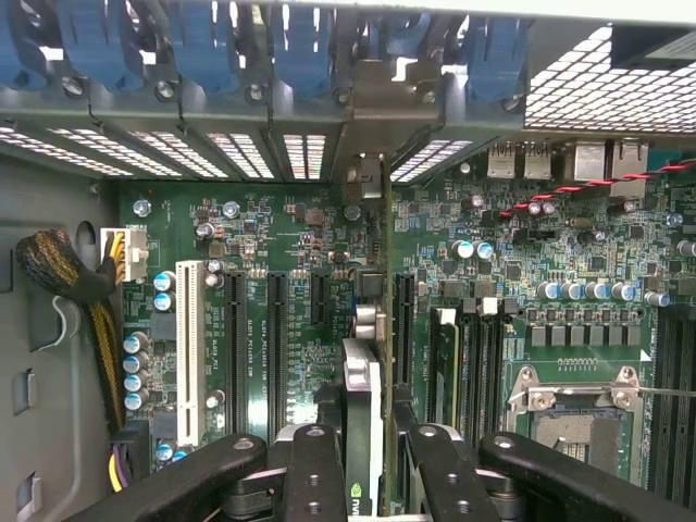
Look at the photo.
**Question:** Which is nearer to us in this shot, the motherboard at pixel (271, 234) or the spot at pixel (581, 103)?
**Answer:** the spot at pixel (581, 103)

**Question:** What distance separates the gpu at pixel (364, 396) from the processor socket at pixel (578, 407), in mm?
**Answer:** 155 mm

**Question:** How far is the spot at pixel (53, 115) from where the picture was taken, in mm?
**Answer:** 98 mm

**Question:** Estimate the camera's range to the gpu at pixel (364, 396). Measure in mm.
**Answer:** 128 mm

**Question:** Which one is closer to the lens, the spot at pixel (252, 352) or the spot at pixel (667, 77), in this image?
**Answer:** the spot at pixel (667, 77)

**Question:** The processor socket at pixel (578, 407) — depth, in mm?
**Answer:** 224 mm

**Question:** The spot at pixel (236, 235) is how far from the camera, in mm?
**Answer:** 207 mm

